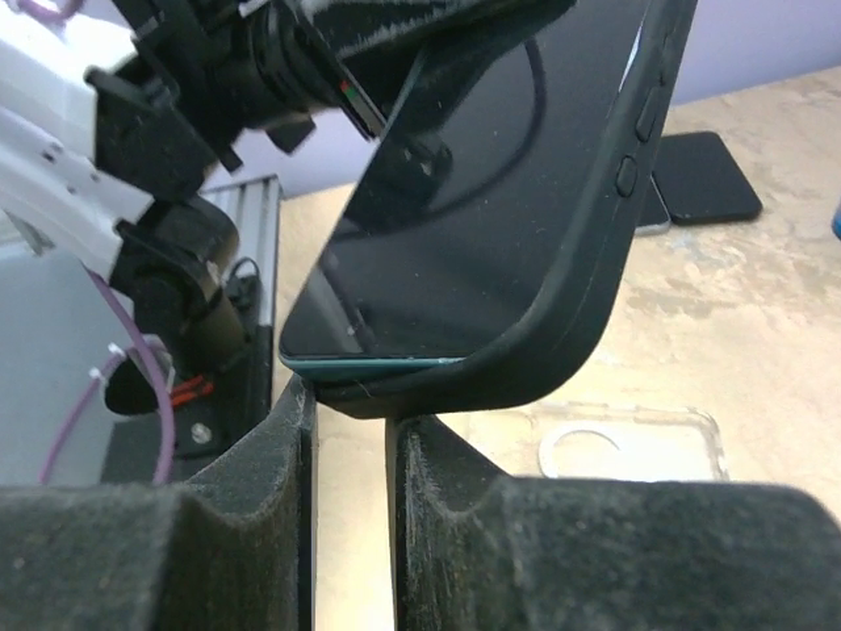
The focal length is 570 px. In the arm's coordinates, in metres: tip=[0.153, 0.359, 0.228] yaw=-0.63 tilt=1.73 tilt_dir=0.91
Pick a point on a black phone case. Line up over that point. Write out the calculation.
Black phone case: at (527, 362)
Where the gripper would land: (356, 383)
Offset right in the image ≈ 0.036 m
Offset up in the image ≈ -0.046 m, ignoring height (the point only appears above the landing spot because of the viewpoint)
Image right, in the arm's axes = (cos(yaw), sin(yaw)) = (cos(-0.63), sin(-0.63)) = (0.808, -0.589)
Image up, in the arm's axes = (-sin(yaw), cos(yaw)) = (0.589, 0.808)
Move = offset right × image right + offset up × image up = 0.036 × (0.808, -0.589) + (-0.046) × (0.589, 0.808) = (0.002, -0.058) m
Target = tip + move = (0.153, 0.359) + (0.002, -0.058) = (0.155, 0.301) m
Distance to move = √(0.002² + (-0.058)²) = 0.058 m
Already lined up (within 0.02 m)? 0.058 ≥ 0.02, so no
